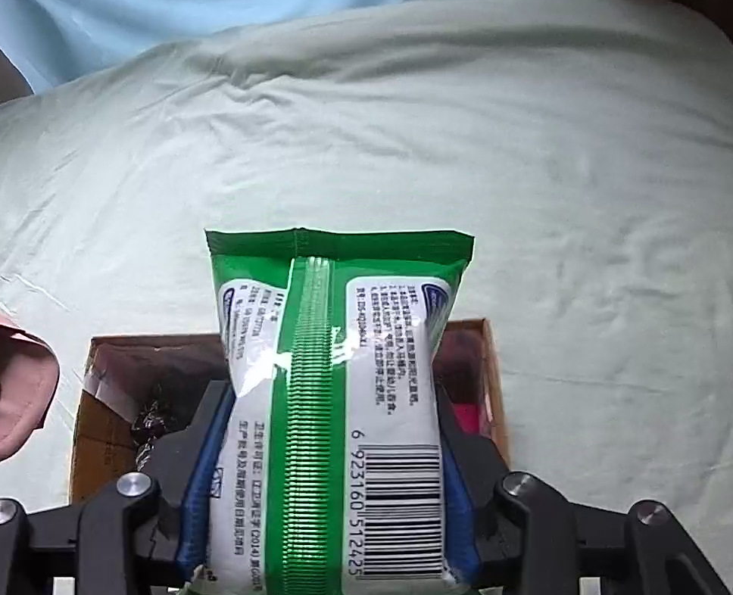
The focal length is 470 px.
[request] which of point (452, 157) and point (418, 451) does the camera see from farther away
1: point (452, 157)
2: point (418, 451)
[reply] 1: point (452, 157)
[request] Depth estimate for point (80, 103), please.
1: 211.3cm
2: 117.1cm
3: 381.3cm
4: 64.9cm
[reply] 4: 64.9cm
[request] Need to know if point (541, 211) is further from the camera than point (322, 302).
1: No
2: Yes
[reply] 2: Yes
